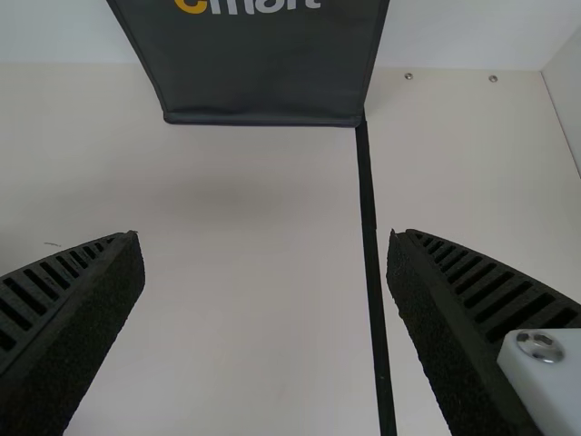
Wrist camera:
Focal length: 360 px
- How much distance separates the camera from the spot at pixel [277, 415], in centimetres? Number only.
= 37.9
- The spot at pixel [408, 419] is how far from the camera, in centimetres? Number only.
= 37.9
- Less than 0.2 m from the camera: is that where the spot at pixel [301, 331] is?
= nope
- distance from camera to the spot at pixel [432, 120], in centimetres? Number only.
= 54.4
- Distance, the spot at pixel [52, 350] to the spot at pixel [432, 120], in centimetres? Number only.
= 57.0
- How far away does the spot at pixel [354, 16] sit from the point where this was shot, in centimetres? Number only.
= 38.4
